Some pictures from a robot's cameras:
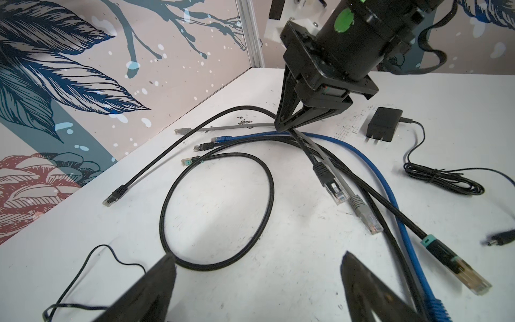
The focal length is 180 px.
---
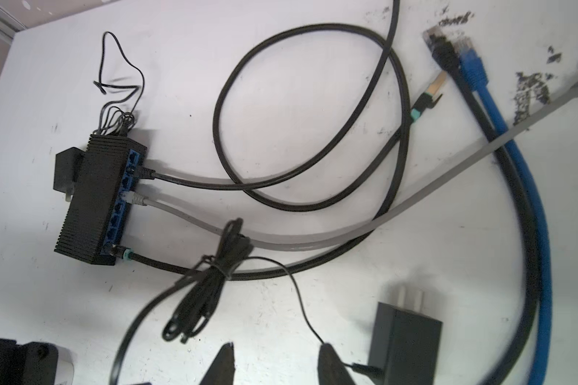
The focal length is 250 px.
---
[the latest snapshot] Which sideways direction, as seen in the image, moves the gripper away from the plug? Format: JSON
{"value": "left"}

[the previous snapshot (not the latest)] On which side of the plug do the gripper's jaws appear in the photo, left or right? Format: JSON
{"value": "right"}

